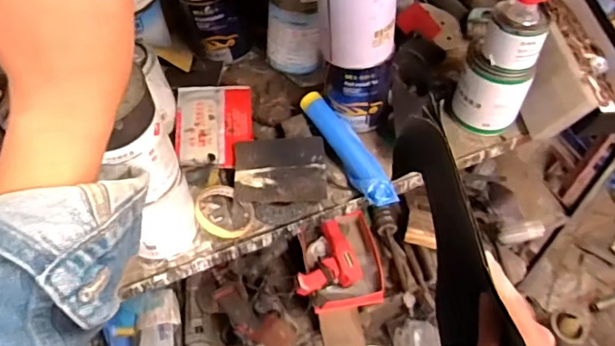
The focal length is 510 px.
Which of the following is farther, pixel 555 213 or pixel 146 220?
pixel 555 213

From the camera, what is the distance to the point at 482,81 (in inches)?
30.06

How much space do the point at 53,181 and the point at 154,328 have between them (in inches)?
33.14

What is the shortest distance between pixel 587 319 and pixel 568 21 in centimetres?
107.0

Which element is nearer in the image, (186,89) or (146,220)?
(146,220)

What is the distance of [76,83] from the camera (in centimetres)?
27.4

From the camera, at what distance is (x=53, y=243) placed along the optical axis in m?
0.28

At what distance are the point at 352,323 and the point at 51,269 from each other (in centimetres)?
88.3

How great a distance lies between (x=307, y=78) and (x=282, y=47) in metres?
0.08

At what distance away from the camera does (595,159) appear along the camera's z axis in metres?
1.26

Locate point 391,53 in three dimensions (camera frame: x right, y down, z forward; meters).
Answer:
(0.122, -0.173, 0.733)

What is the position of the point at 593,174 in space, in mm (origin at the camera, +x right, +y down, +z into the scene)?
(721, 3, 1274)

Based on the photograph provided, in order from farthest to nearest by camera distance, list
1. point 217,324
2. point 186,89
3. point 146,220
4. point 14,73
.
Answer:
point 217,324 → point 186,89 → point 146,220 → point 14,73

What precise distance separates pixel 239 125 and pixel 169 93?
122 millimetres

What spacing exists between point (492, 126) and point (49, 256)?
716 mm

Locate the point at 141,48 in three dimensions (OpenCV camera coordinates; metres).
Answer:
(-0.246, -0.185, 0.751)

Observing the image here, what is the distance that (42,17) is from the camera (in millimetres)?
252

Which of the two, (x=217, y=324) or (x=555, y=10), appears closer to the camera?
(x=555, y=10)

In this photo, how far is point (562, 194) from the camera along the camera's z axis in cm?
142.9

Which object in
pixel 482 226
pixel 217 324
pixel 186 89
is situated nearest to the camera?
pixel 186 89

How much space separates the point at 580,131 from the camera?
0.82 meters

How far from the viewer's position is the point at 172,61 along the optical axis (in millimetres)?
857

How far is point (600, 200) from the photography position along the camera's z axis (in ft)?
5.86
